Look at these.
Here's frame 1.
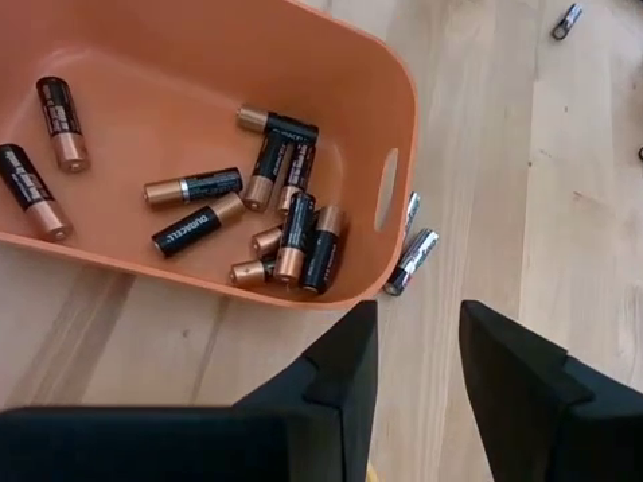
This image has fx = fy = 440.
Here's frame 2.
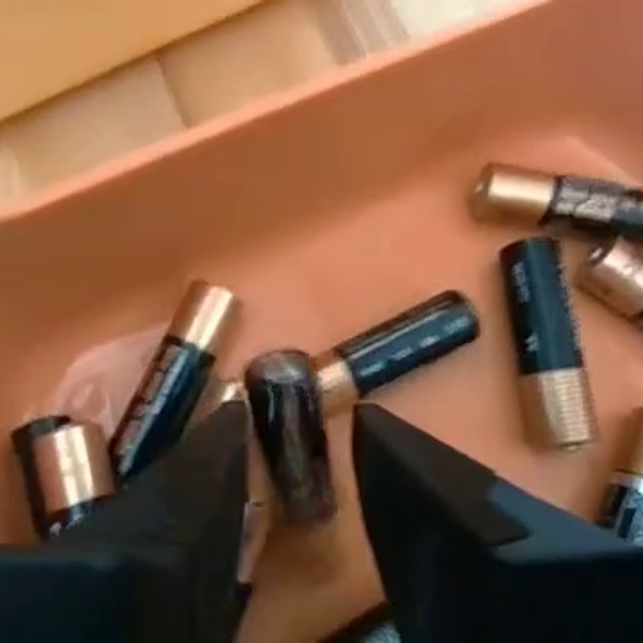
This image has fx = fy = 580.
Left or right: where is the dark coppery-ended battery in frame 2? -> right
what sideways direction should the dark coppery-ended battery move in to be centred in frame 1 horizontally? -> right
